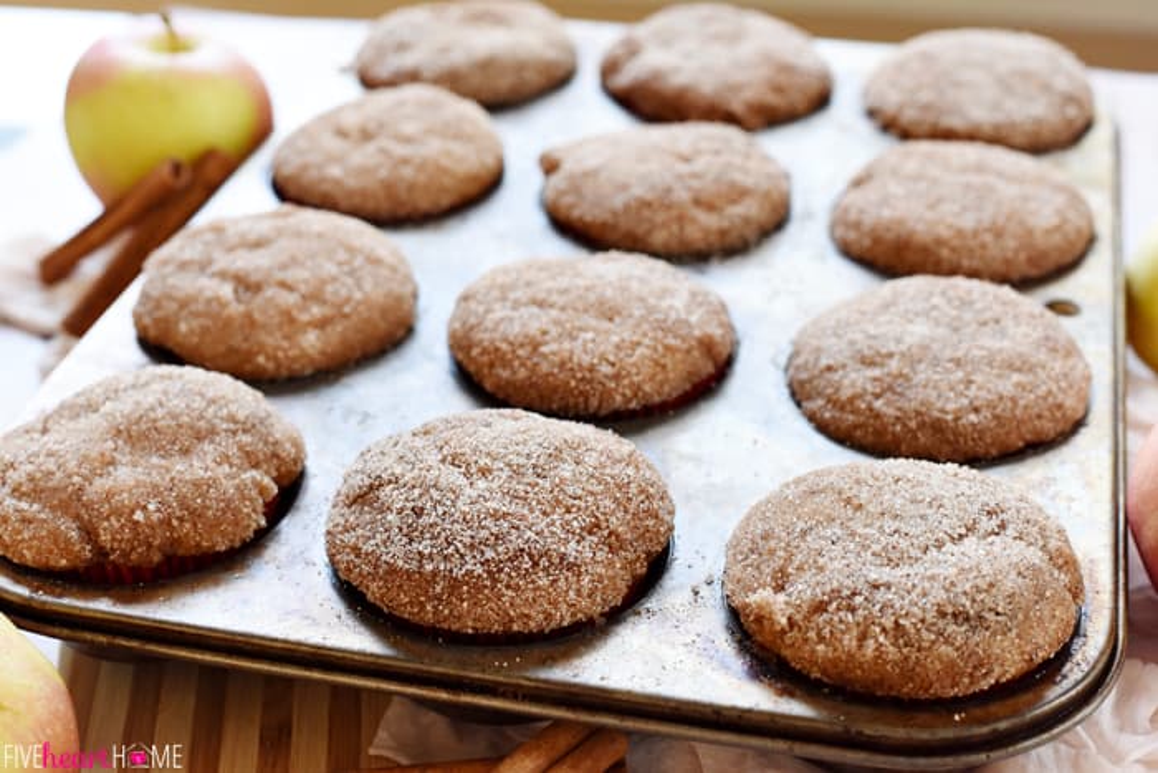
<question>Work out whether the cinnamon sugar muffin near (904, 580) or the apple near (159, 105) is the more distant one.</question>
<answer>the apple</answer>
<question>What is the Euclidean distance between the cinnamon stick near (149, 240) and the cinnamon sugar muffin near (904, 580)? Answer in centimeters.</question>
<answer>27.5 cm</answer>
<question>Camera distance of the point at (502, 224)? Answer in centimeters.</question>
<answer>60.6 cm</answer>
<question>Checking: how far is the cinnamon stick near (149, 240) from my camera right now? Answer in centimeters.</question>
<answer>62.7 cm</answer>
<question>Let me know the depth of the point at (478, 346). Answer in centimeters.</question>
<answer>54.2 cm</answer>
<question>Work out how far the point at (885, 353) is from the camera's viewpoint. Answer in centimeters.</question>
<answer>53.5 cm</answer>
<question>Looking at this photo, what's the depth of the point at (90, 451)? Answer in centimeters.</question>
<answer>49.8 cm</answer>
<question>Could you tell me how far apart the apple near (159, 105) and the point at (502, 224) really are? Answer in centimeters.</question>
<answer>11.8 cm</answer>
